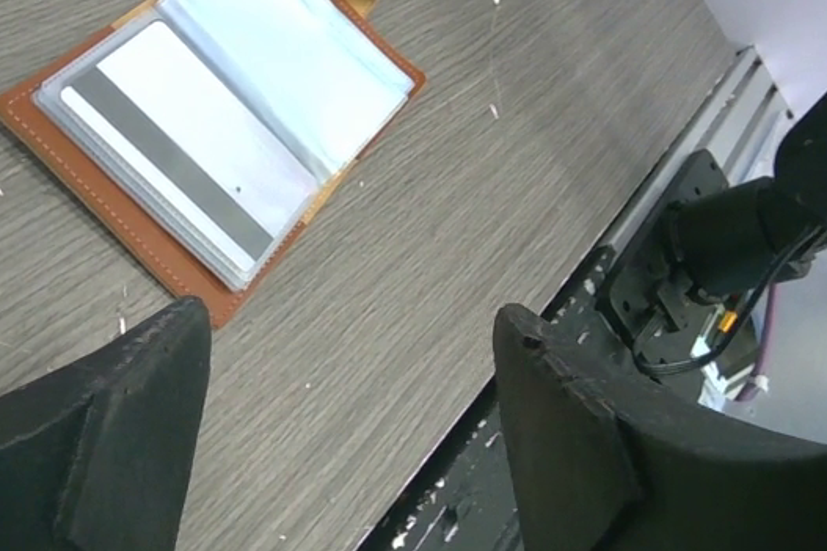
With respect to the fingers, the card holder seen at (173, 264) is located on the left.
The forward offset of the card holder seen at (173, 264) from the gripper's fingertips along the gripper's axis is 5.8 cm.
